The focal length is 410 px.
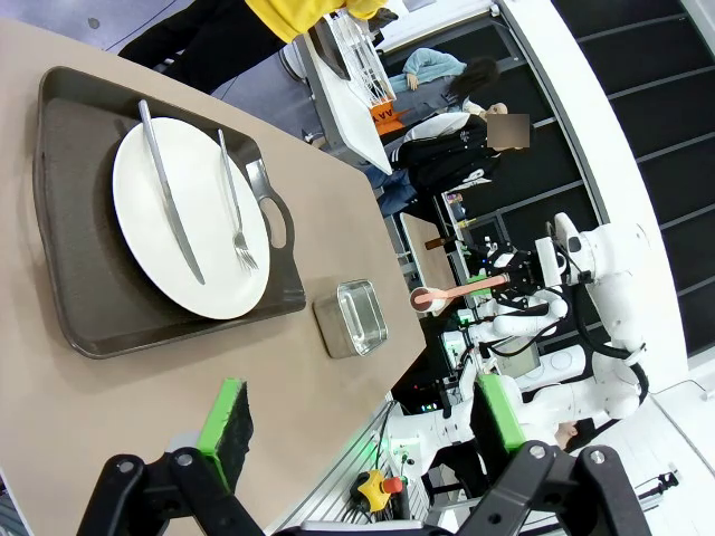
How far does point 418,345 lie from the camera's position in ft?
3.81

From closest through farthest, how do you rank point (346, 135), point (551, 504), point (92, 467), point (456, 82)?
point (551, 504), point (92, 467), point (346, 135), point (456, 82)

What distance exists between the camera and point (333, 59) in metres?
1.38

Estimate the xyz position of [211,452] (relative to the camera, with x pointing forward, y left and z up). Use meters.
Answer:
(0.104, 0.041, -0.051)

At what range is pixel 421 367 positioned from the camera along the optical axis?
2.06 metres

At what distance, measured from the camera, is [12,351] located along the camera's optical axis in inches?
8.60

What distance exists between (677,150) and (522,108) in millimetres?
1953

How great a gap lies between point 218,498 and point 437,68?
10.244 feet

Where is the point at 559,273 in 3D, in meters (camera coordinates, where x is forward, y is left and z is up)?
(0.593, -0.325, 0.002)

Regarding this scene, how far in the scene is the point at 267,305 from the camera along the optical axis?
0.54 meters

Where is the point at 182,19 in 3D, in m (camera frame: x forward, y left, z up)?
(1.055, 0.563, 0.831)

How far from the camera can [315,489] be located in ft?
2.38

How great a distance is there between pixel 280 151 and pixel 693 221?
4761 mm

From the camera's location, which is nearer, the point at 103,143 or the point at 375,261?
the point at 103,143

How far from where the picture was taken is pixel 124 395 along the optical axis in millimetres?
303

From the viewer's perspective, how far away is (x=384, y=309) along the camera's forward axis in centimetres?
99.5

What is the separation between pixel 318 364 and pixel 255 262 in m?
0.20

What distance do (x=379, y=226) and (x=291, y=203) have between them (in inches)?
20.79

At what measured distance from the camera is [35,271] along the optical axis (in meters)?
0.26

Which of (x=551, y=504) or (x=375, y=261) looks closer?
(x=551, y=504)

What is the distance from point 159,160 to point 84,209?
11.1cm

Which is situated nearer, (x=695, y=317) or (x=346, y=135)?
(x=346, y=135)

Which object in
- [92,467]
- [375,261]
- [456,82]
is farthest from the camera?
[456,82]
